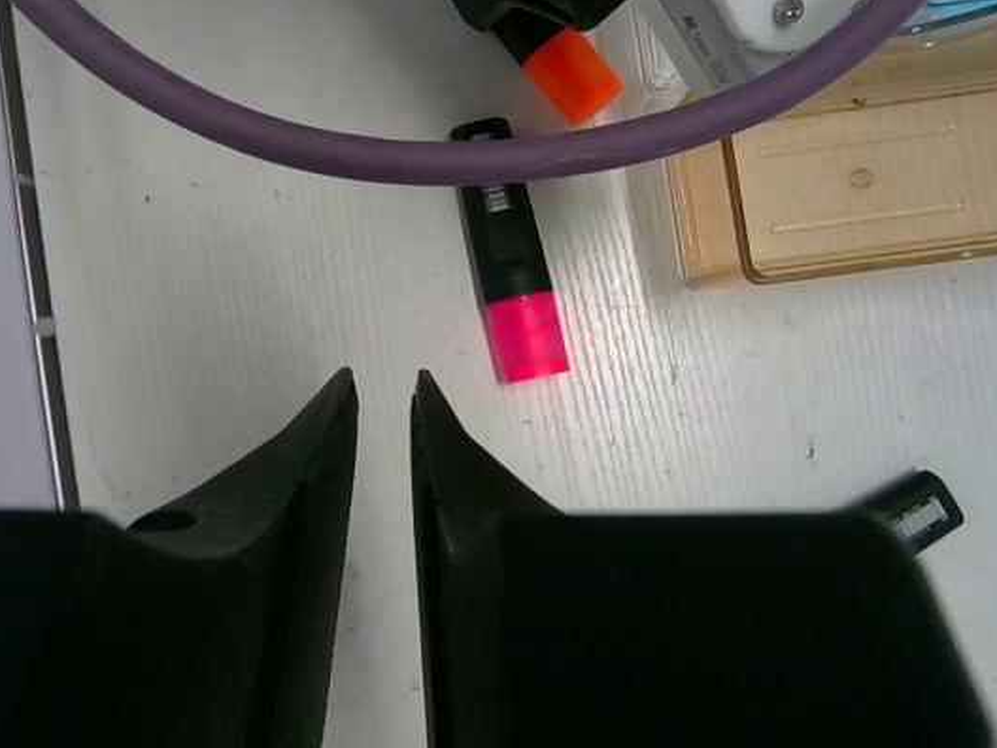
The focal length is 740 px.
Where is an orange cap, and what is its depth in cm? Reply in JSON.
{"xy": [573, 72], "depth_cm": 27.5}
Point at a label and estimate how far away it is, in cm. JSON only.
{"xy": [922, 510], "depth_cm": 27.6}
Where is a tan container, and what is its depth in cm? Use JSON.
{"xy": [867, 182], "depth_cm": 29.8}
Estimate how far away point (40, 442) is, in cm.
30.2
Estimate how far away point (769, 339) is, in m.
0.295
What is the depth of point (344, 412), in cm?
12.6
